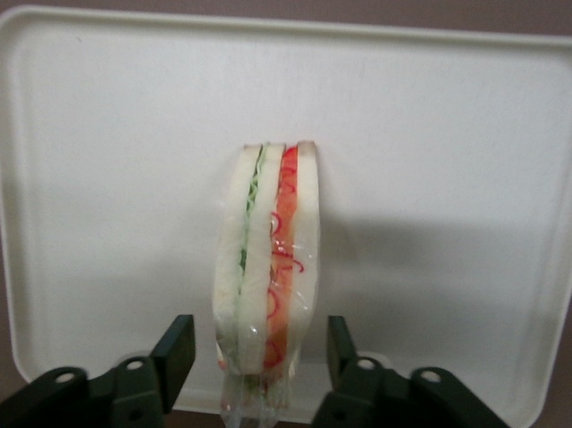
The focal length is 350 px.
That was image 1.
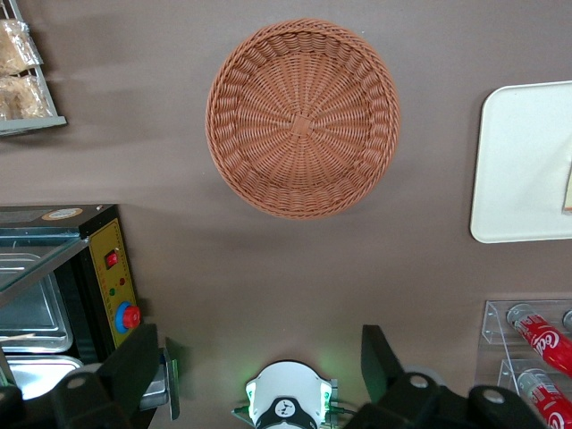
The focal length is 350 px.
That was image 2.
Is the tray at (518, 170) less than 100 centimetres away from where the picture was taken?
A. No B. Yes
B
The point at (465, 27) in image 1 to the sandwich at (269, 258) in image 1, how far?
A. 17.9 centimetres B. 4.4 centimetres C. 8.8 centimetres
A
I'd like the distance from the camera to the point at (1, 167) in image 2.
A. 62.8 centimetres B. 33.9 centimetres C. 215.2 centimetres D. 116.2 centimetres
A
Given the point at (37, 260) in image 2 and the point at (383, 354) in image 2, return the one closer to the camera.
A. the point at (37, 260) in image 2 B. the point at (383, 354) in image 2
B
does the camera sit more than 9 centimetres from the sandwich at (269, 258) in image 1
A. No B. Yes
B
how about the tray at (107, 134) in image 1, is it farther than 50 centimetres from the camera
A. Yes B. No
B
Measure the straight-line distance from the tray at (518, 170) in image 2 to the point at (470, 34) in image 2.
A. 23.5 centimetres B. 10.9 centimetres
A
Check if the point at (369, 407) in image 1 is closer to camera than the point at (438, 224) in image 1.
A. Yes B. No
A
